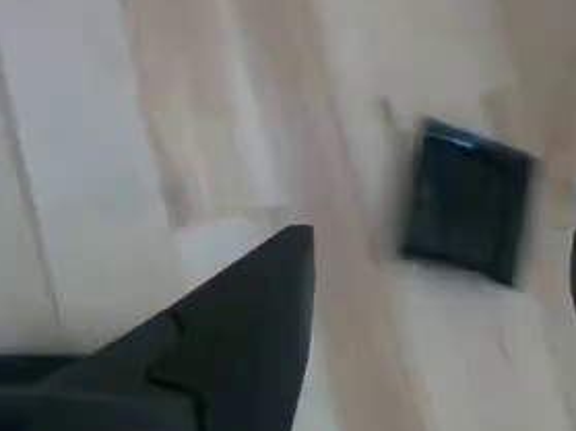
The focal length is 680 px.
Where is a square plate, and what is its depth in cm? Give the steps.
Position in the image: (467, 203)
Edge pixels: (456, 269), (479, 137)
Size in the image = √((479 − 456)² + (269 − 137)²) = 134 px
Physical size ≈ 6.1 cm
Depth = focal length × physical size ÷ size in the image = 680 × 6.1 ÷ 134 = 31.0 cm
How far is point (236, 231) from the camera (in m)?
0.267
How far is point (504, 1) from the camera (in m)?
0.342
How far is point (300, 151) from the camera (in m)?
0.283
